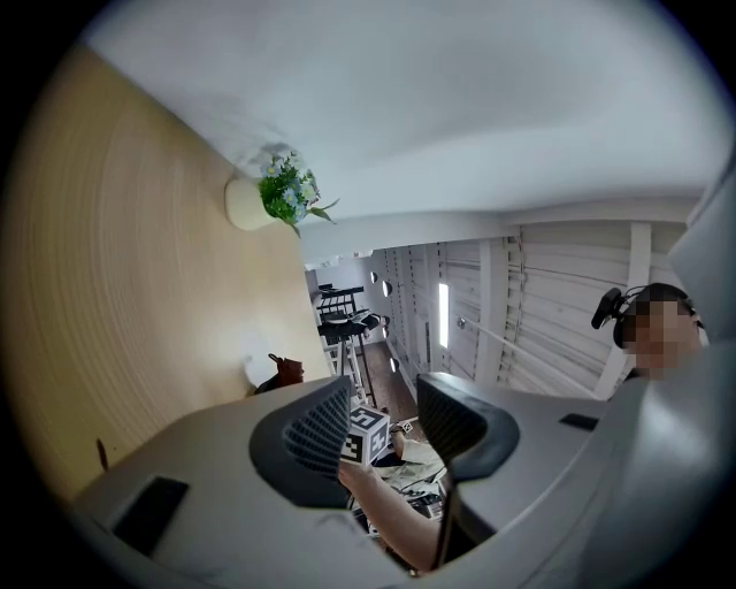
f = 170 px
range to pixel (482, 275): 2.150 m.
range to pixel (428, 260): 3.936 m.
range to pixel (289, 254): 0.653 m.
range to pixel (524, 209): 1.253 m.
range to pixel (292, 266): 0.680 m.
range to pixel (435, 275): 4.025 m.
